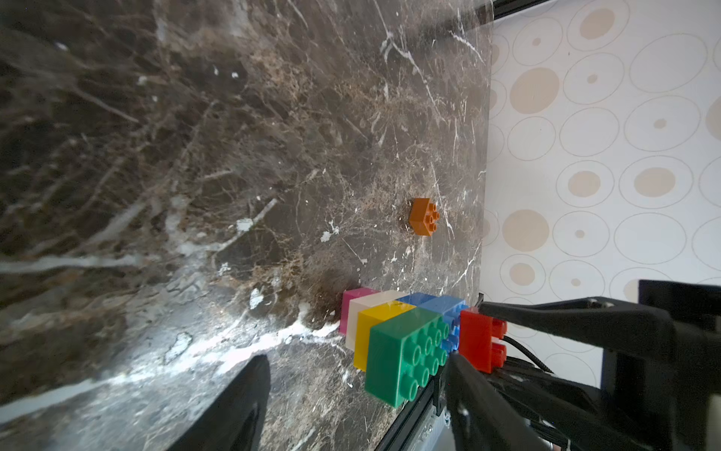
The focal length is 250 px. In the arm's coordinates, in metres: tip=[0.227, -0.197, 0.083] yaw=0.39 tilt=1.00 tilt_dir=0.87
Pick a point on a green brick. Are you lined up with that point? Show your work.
Green brick: pixel (406, 354)
Where the gripper would land if lowered vertically: (247, 318)
Error right in the image ~ 0.039 m
Error up in the image ~ -0.012 m
Image right, in the arm's axes = (cos(yaw), sin(yaw)) = (cos(0.39), sin(0.39)) = (0.925, 0.380)
Image up, in the arm's axes = (-sin(yaw), cos(yaw)) = (-0.380, 0.925)
Move = error right * image right + error up * image up = 0.039 * (0.925, 0.380) + (-0.012) * (-0.380, 0.925) = (0.041, 0.004) m
New position = tip + move = (0.227, -0.197) + (0.041, 0.004) = (0.268, -0.193) m
Length of the move = sqrt(0.041**2 + 0.004**2) = 0.041 m
Lined up (within 0.02 m)? 0.041 >= 0.02, so no
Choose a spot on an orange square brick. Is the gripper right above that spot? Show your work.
Orange square brick: pixel (424, 215)
Where the gripper would land if lowered vertically: (247, 318)
Error right in the image ~ 0.205 m
Error up in the image ~ 0.047 m
Image right, in the arm's axes = (cos(yaw), sin(yaw)) = (cos(0.39), sin(0.39)) = (0.925, 0.380)
Image up, in the arm's axes = (-sin(yaw), cos(yaw)) = (-0.380, 0.925)
Move = error right * image right + error up * image up = 0.205 * (0.925, 0.380) + 0.047 * (-0.380, 0.925) = (0.172, 0.121) m
New position = tip + move = (0.227, -0.197) + (0.172, 0.121) = (0.399, -0.076) m
Length of the move = sqrt(0.172**2 + 0.121**2) = 0.210 m
Lined up (within 0.02 m)? 0.210 >= 0.02, so no
